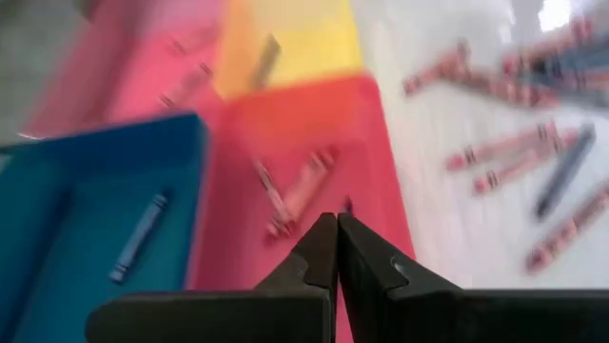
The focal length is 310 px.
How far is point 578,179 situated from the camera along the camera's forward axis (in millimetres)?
221

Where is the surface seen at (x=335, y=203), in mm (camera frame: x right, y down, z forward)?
(23, 23, 256)

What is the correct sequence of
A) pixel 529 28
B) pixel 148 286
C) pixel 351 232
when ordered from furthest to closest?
1. pixel 529 28
2. pixel 148 286
3. pixel 351 232

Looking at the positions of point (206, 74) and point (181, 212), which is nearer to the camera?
point (181, 212)

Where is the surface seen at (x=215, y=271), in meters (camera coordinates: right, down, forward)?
(-0.064, 0.067, 0.215)

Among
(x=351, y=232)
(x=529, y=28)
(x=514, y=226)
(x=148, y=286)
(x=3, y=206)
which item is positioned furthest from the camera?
(x=529, y=28)

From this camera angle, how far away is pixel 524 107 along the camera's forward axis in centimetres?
26.7

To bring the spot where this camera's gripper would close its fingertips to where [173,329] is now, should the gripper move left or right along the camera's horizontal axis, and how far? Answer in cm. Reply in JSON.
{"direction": "left", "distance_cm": 2.6}

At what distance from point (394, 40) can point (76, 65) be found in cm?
36.1

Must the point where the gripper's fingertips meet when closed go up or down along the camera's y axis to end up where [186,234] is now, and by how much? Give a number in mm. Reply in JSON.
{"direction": "down", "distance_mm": 32}

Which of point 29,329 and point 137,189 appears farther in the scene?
point 137,189

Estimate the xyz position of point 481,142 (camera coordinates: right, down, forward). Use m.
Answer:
(0.147, -0.028, 0.258)

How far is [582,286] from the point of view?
0.19m

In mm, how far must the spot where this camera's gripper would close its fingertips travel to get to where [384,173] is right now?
150

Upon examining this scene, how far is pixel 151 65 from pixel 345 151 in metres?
0.29

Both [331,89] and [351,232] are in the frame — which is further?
[331,89]

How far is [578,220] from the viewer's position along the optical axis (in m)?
0.21

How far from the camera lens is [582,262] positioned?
0.20 meters

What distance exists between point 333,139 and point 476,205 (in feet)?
0.43

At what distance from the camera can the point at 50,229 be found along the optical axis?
0.29m

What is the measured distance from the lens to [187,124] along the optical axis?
10.38 inches

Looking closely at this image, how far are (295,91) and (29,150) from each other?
255 millimetres

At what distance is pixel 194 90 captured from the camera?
359 millimetres

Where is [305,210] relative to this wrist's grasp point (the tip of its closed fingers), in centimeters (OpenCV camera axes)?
(-1.1, 1.0, 15.0)

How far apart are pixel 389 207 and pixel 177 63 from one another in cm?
32.6

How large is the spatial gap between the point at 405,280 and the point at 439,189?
0.675ft

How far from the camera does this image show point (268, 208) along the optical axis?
0.871 ft
